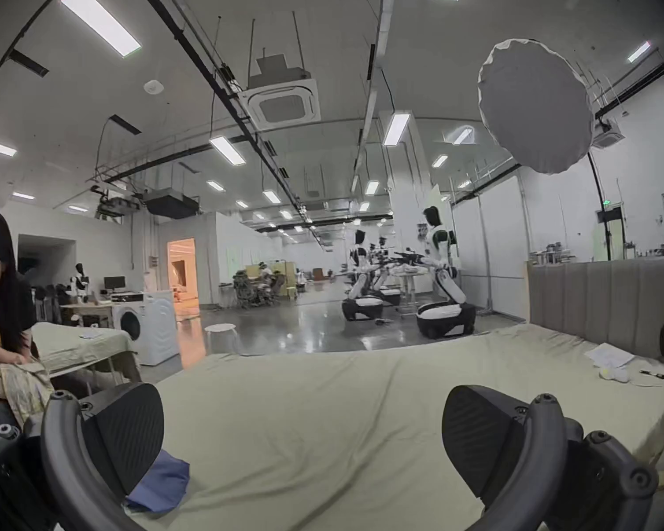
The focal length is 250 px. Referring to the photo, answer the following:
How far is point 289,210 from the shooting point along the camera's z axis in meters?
8.953

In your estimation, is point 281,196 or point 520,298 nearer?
point 520,298

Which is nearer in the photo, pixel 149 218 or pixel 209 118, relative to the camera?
pixel 209 118

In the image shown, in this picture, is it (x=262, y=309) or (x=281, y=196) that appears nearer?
(x=262, y=309)

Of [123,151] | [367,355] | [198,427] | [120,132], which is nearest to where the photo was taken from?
[198,427]

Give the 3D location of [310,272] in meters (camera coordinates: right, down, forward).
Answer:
(-0.746, 0.248, 8.757)

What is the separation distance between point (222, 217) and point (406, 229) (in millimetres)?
5749

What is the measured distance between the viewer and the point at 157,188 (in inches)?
270.65

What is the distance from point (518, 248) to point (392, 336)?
1.995m

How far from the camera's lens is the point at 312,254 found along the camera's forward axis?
28.922 ft

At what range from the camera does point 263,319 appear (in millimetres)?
5244

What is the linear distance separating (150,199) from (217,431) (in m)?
7.308

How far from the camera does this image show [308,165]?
8.608 meters

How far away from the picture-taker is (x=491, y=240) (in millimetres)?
3244

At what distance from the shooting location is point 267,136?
6.985 meters

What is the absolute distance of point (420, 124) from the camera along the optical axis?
23.095 feet

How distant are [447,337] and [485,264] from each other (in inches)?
61.80

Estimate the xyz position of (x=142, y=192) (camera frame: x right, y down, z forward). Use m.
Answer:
(-6.234, -2.502, 6.479)

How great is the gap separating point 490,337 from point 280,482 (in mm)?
1250

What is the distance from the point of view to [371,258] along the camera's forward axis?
4.640m

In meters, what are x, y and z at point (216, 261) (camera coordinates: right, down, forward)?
(-3.596, -0.126, 7.268)

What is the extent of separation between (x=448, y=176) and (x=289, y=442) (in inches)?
403.54

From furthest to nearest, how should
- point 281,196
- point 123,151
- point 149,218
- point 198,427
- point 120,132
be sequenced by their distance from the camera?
point 281,196 → point 149,218 → point 123,151 → point 120,132 → point 198,427
